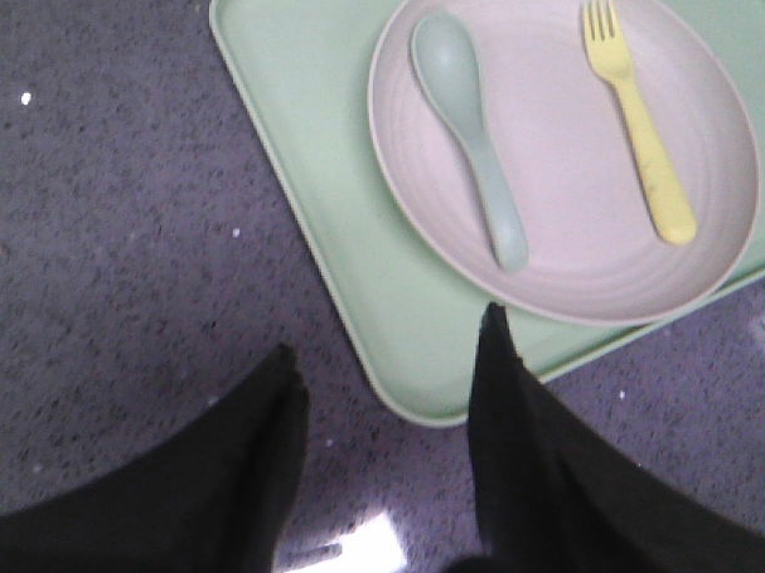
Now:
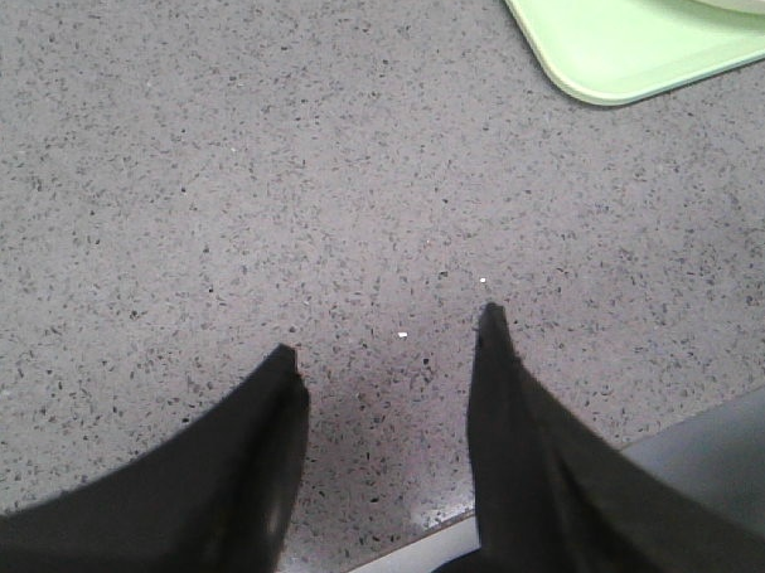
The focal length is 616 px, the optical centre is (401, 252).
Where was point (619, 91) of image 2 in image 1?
[449, 414]
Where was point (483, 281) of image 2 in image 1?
out of view
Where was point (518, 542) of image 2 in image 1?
on the gripper
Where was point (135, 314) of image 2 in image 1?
out of view
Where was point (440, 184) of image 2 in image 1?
hidden
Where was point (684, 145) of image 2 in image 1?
hidden
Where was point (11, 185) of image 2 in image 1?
out of view
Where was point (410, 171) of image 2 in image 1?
hidden
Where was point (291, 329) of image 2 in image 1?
out of view
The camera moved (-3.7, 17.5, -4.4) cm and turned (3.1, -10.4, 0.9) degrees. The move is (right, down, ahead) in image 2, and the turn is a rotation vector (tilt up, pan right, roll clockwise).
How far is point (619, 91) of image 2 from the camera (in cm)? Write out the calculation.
Same point in image 1: (449, 414)
Lens distortion: small
With the camera's turn undone = (449, 414) rotated by (-3.1, 10.4, -0.9) degrees = (569, 454)
Disparity in y = 454 − 91 = 363 px
Pixels from centre = 454 − 252 = 202 px
Depth = (focal length × move down − pixels from centre × move ahead) ÷ disparity = (616 × 17.5 − 202 × (-4.4)) ÷ 363 = (10780 − (-888.8)) ÷ 363 = 11668.8 ÷ 363 = 32.1 cm
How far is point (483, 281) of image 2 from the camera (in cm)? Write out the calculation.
Same point in image 1: out of view, so can't triangulate
Depth ≈ 28.6 cm
